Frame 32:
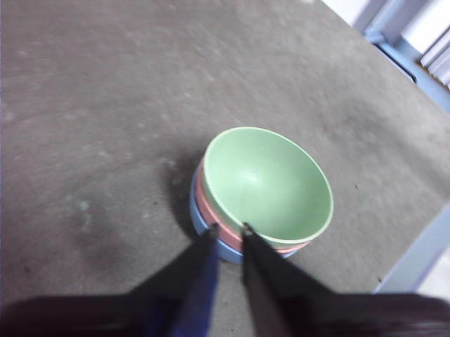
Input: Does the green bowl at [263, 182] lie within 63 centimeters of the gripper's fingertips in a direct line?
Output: yep
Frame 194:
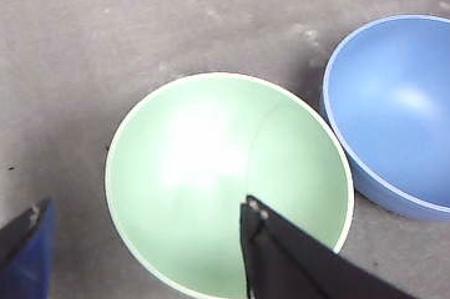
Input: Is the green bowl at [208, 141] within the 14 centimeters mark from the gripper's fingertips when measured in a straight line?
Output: nope
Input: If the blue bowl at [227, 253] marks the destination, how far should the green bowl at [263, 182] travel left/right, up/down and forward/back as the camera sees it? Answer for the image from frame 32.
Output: left 4.6 centimeters, down 6.5 centimeters, back 10.3 centimeters
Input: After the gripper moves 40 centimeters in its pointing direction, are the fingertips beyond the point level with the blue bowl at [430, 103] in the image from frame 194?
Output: yep
